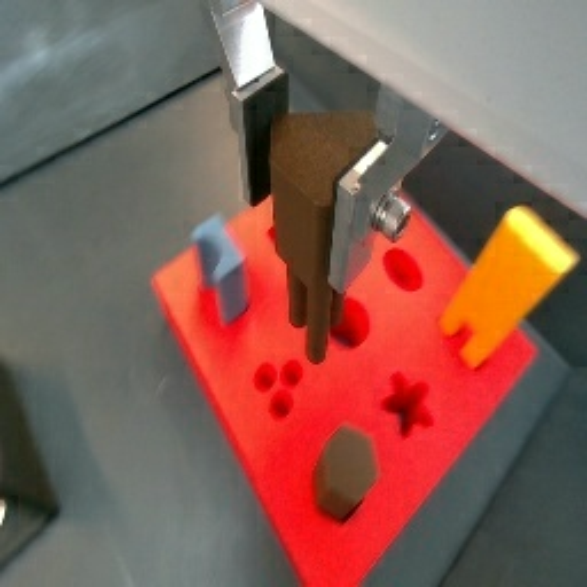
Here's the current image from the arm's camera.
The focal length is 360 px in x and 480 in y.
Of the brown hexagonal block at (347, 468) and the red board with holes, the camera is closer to the brown hexagonal block.
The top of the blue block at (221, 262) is 10.0 cm above the work surface.
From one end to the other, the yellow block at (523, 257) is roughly 9.6 cm.
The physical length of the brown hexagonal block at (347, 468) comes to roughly 4.9 cm.
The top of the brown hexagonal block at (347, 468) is 10.0 cm above the work surface.
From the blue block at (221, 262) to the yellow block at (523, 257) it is 19.3 cm.
